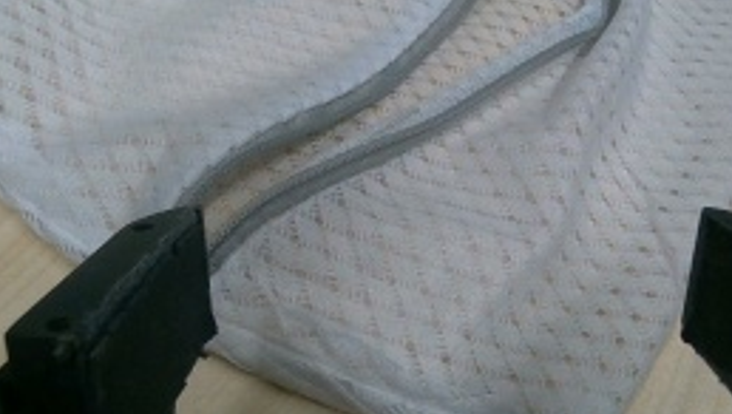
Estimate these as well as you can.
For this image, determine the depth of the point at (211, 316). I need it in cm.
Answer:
9 centimeters.
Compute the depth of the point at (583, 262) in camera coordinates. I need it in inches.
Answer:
6 inches.
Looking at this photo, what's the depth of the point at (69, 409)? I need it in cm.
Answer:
6 centimeters.
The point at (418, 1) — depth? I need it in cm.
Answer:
18 centimeters.
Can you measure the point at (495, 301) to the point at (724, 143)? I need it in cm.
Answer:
8 centimeters.
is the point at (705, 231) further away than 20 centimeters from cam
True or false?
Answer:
False.
